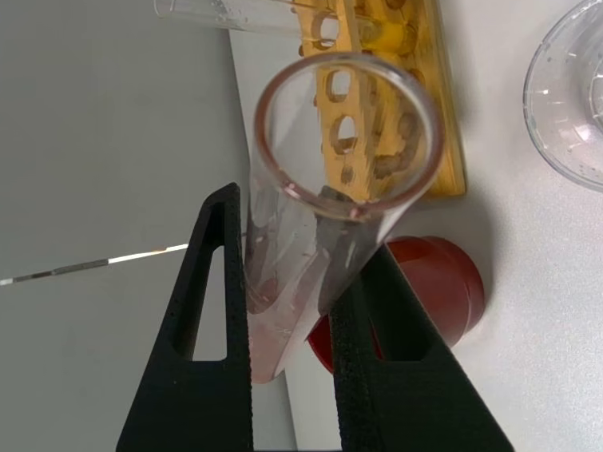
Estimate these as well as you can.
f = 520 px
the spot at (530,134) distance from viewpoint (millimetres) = 302
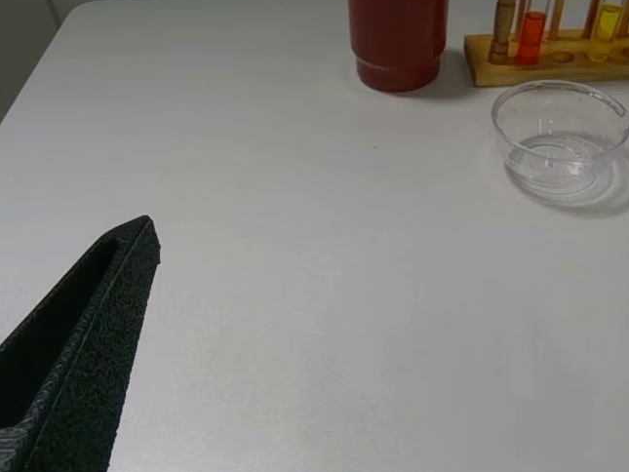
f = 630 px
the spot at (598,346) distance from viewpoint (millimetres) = 322
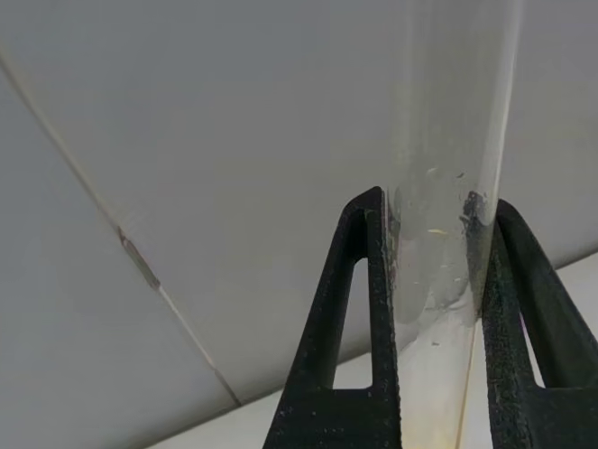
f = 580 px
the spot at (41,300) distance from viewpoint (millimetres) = 359
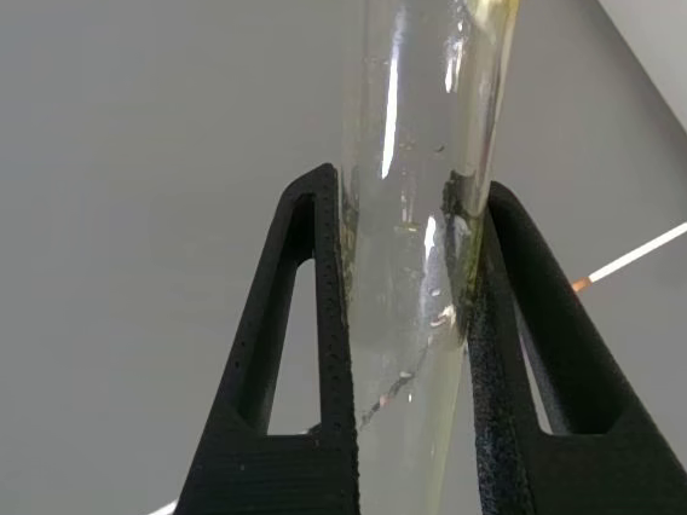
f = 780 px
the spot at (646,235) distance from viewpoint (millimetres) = 396
